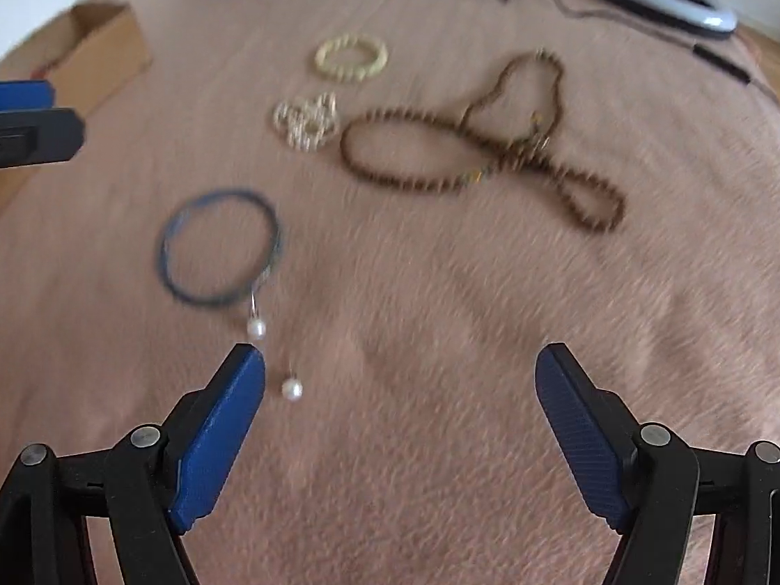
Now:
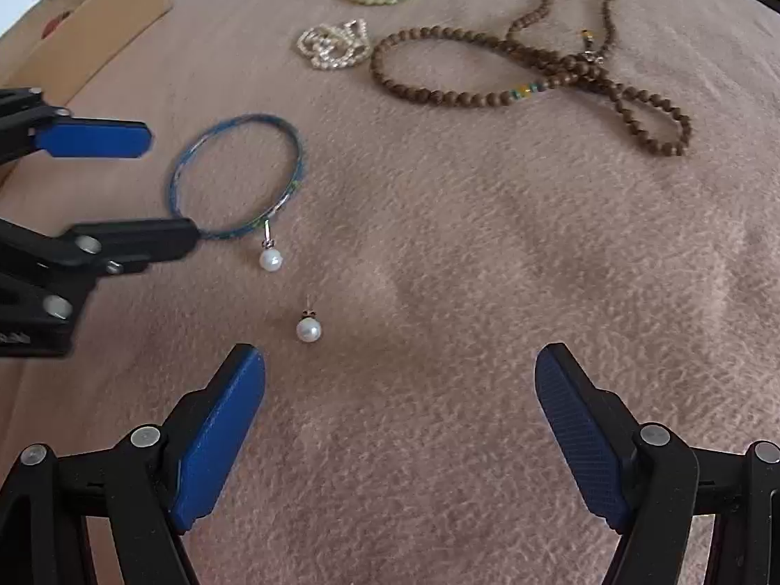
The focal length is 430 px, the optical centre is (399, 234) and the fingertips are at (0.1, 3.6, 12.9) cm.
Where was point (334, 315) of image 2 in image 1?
[312, 375]
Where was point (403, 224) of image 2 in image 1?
[369, 298]
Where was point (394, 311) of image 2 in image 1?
[363, 372]
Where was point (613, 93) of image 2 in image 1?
[556, 175]
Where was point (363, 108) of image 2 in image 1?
[333, 189]
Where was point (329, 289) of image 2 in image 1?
[307, 353]
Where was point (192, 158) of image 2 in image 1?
[179, 227]
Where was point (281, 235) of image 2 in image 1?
[264, 305]
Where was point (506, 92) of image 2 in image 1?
[461, 176]
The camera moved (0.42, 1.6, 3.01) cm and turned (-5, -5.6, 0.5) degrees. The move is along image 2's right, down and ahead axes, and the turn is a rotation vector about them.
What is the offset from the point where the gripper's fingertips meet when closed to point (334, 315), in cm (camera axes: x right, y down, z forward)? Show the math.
In image 1: (312, 375)
Lens distortion: too large to triangulate
Depth ≈ 15.0 cm
Right of the camera = (x - centre x) · depth / focal length = (334 - 399) · 15.0 / 430 = -2.3 cm
Down from the camera = (y - centre y) · depth / focal length = (315 - 234) · 15.0 / 430 = 2.8 cm
From the fingertips = (right, down, depth) - fingertips = (-2.3, 2.8, 15.0) - (0.1, 3.6, 12.9) = (-2.4, -0.8, 2.1) cm
Between the fingers? no
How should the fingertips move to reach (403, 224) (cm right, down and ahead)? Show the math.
In image 1: (369, 298)
Lens distortion: small
With the camera's turn undone = (369, 298) rotated by (5, 5.6, -0.5) degrees = (412, 260)
Parallax in y = 260 - 224 = 36 px
Pixels from centre = 260 - 234 = 26 px
Depth = (focal length · move down - pixels from centre · move ahead) / parallax = (430 · 1.6 - 26 · 3.01) / 36 = (688 - 78.26) / 36 = 609.74 / 36 = 16.9 cm
Right of the camera = (x - centre x) · depth / focal length = (403 - 399) · 16.9 / 430 = 0.2 cm
Down from the camera = (y - centre y) · depth / focal length = (224 - 234) · 16.9 / 430 = -0.4 cm
From the fingertips = (right, down, depth) - fingertips = (0.2, -0.4, 16.9) - (0.1, 3.6, 12.9) = (0.1, -4.0, 4.0) cm
Between the fingers? no
